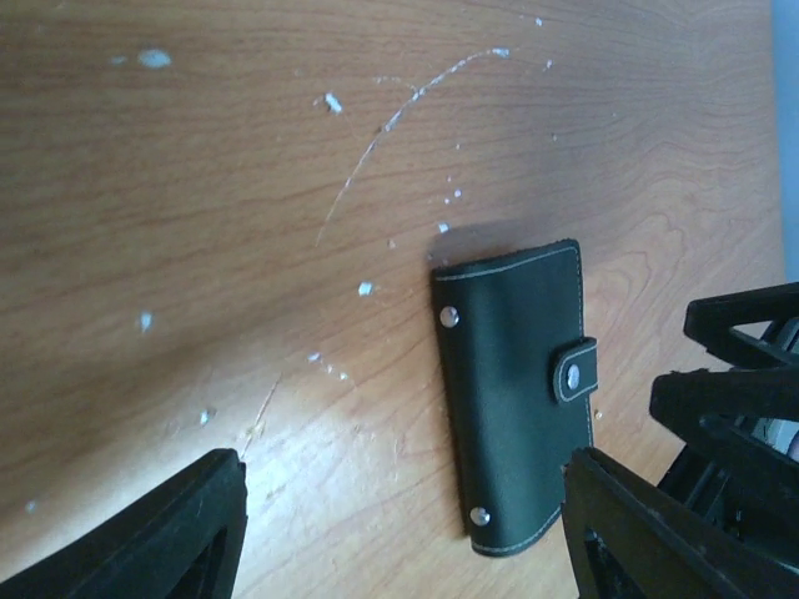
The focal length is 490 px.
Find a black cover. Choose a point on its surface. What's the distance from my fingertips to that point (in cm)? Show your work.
Where the fingertips would meet: at (402, 479), depth ≈ 9.5 cm
Black cover: at (508, 352), depth ≈ 17.2 cm
Ahead = object depth - fingertip depth = 17.2 - 9.5 = 7.7 cm
Right of the fingertips ≈ 3.8 cm
Down from the fingertips ≈ -1.7 cm
Distance = √(ahead² + right² + down²) = √(7.7² + 3.8² + (-1.7)²) = 8.8 cm
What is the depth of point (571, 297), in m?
0.20
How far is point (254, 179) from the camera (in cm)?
12.7
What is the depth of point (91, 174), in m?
0.10
